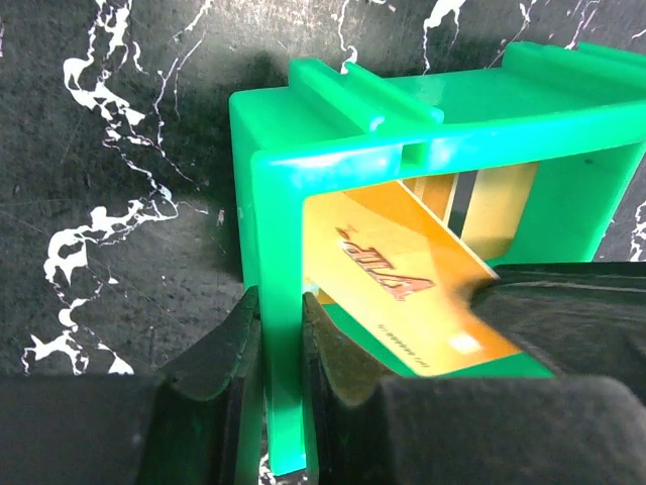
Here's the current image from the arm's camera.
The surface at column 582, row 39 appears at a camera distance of 21.5 centimeters.
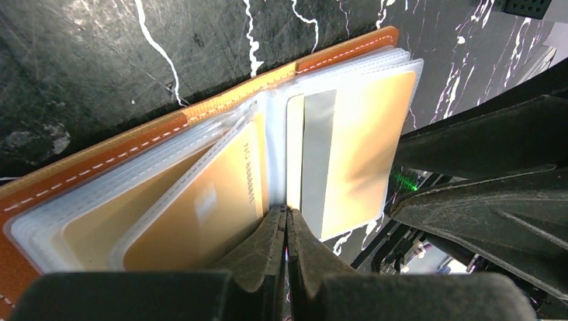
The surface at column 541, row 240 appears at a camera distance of 12.9 centimeters.
